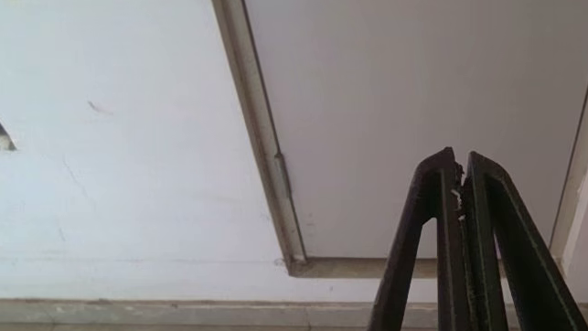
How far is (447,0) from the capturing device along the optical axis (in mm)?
795

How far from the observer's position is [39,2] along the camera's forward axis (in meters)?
0.89

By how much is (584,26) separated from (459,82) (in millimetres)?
195

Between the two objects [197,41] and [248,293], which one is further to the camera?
[248,293]

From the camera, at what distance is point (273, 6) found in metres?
0.85

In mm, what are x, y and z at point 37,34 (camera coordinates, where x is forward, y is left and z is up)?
(931, 351, 183)

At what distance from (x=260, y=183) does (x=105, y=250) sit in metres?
0.41

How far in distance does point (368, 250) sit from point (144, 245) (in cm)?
44.4

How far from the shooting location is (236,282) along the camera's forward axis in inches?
51.26

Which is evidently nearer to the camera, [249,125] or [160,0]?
[160,0]

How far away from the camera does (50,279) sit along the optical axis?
4.599ft

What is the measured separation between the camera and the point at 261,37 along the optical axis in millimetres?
891

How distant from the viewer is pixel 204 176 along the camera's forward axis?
1082 mm

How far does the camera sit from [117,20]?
0.89 meters

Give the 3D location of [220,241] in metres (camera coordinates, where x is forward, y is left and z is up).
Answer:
(1.209, 0.136, -0.149)

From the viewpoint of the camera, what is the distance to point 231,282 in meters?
1.30

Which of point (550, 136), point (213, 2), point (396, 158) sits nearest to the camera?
point (213, 2)

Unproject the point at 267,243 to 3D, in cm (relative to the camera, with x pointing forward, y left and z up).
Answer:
(118.7, 4.6, -15.1)

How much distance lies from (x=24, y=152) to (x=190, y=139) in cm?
30.0

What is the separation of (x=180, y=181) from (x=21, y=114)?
0.856 feet

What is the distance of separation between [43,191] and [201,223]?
28.3 centimetres

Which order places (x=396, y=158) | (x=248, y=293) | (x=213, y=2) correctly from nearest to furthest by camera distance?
(x=213, y=2) < (x=396, y=158) < (x=248, y=293)

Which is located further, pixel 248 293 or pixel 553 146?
pixel 248 293
